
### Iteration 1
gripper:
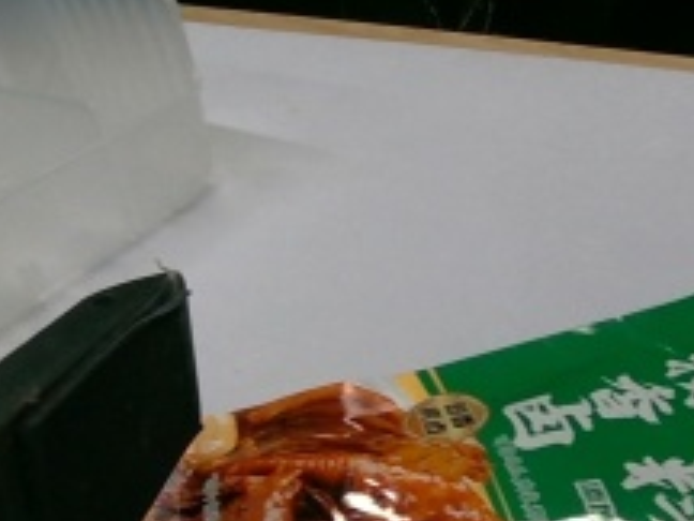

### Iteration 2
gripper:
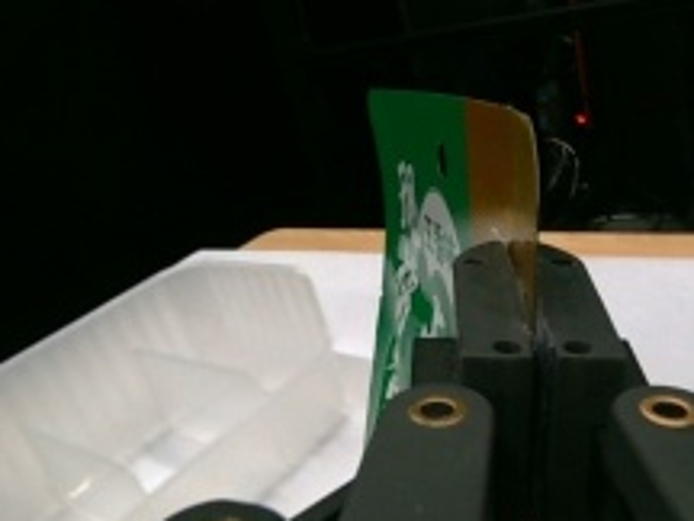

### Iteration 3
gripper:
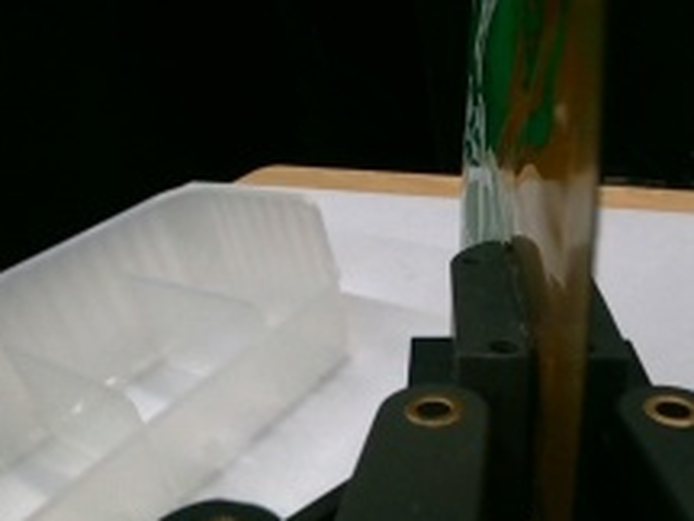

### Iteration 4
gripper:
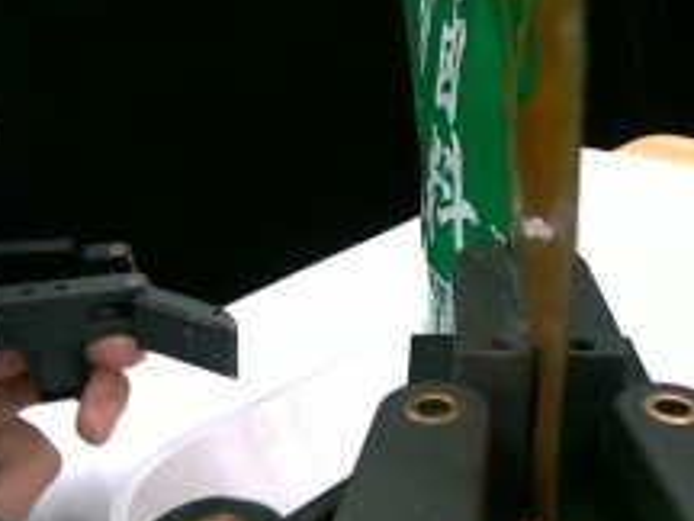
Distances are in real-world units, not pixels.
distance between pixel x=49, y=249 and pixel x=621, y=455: 24.3 centimeters
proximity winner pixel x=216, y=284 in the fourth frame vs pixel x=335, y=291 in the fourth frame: Pixel x=335, y=291 in the fourth frame
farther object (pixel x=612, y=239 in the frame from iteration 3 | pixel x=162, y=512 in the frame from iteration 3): Pixel x=612, y=239 in the frame from iteration 3
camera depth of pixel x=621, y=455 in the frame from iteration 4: 6.7 centimeters
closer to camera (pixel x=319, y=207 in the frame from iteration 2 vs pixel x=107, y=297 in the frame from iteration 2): Pixel x=107, y=297 in the frame from iteration 2
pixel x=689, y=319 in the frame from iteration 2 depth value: 39.9 centimeters
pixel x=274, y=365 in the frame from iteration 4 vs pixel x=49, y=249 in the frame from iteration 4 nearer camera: Pixel x=49, y=249 in the frame from iteration 4
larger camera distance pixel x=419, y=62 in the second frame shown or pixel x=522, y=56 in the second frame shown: Pixel x=522, y=56 in the second frame shown
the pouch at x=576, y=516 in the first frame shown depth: 16.9 centimeters
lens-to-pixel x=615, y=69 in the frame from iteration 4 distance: 137.9 centimeters
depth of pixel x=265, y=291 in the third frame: 44.1 centimeters
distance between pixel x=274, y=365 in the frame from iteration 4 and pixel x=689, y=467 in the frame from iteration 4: 34.8 centimeters
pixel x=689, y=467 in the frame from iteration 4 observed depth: 5.9 centimeters
